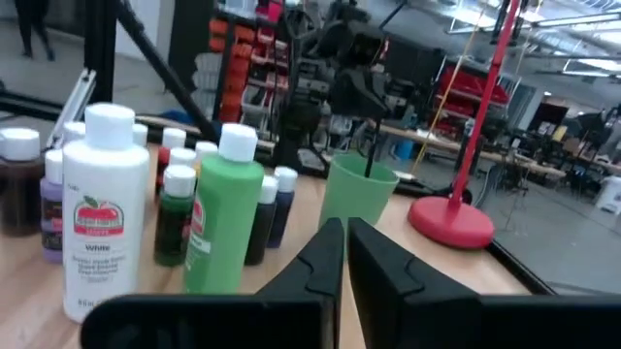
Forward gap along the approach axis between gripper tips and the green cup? roughly 22.8 centimetres
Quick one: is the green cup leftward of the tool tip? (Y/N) N
